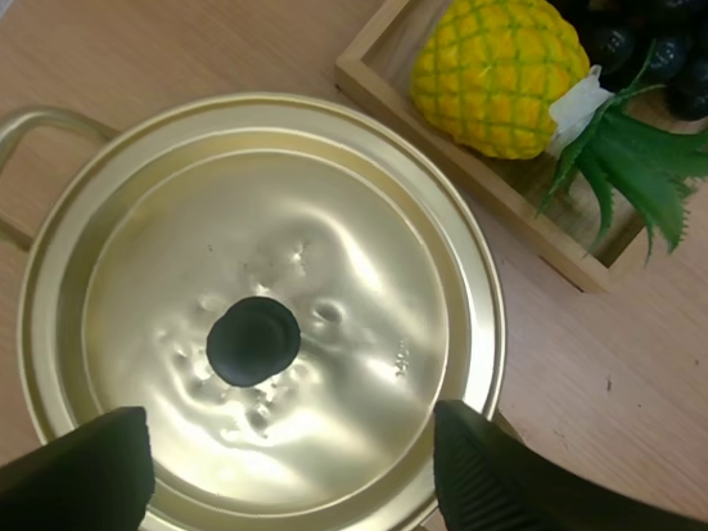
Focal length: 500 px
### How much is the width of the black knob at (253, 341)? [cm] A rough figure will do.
3 centimetres or so.

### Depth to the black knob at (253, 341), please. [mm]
That's 151 millimetres.

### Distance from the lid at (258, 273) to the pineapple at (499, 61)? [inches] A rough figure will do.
That's roughly 5 inches.

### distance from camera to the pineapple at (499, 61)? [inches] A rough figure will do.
Maybe 7 inches.

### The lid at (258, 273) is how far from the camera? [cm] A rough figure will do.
Depth: 18 centimetres.

